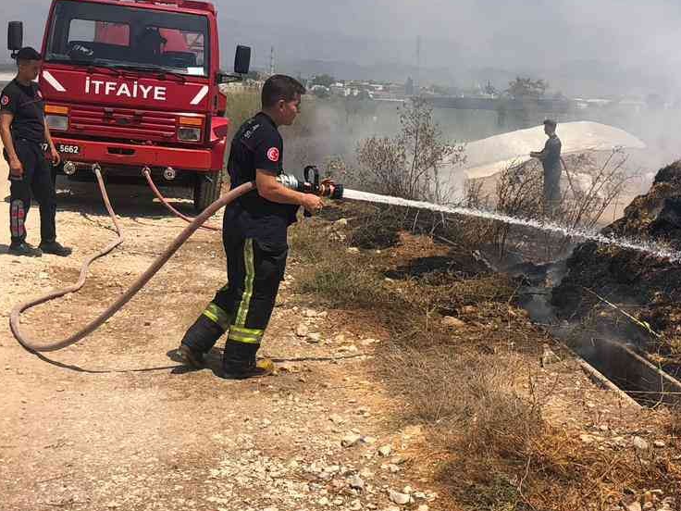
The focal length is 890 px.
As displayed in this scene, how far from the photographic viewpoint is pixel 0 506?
3793mm

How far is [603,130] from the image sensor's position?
65.0ft

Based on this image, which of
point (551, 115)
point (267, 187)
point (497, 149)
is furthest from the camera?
point (551, 115)

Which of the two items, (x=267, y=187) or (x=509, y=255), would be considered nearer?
(x=267, y=187)

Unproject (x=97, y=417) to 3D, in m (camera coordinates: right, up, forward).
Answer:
(-1.23, -0.83, 4.80)

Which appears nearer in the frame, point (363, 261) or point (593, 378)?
point (593, 378)

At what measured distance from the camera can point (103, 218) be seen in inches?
430

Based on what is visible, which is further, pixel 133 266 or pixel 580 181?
pixel 580 181

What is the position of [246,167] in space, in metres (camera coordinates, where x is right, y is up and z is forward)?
(-0.54, 0.53, 5.39)

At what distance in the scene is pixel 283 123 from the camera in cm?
572

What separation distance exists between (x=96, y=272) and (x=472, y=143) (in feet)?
45.8

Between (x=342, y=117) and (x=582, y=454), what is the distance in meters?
18.9

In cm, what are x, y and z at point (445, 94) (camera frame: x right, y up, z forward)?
(468, 711, 3910)

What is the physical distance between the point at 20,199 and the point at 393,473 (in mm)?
5246

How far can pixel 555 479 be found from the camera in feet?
13.3

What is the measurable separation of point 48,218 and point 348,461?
4.93 meters

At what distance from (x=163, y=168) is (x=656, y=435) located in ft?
24.4

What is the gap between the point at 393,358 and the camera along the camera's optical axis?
593 cm

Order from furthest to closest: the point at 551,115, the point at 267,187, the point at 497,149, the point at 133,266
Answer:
the point at 551,115
the point at 497,149
the point at 133,266
the point at 267,187

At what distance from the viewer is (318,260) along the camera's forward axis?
29.5 feet

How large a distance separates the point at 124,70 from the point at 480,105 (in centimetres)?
2259

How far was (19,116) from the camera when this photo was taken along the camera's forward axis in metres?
8.05

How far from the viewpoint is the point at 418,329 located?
22.0 ft
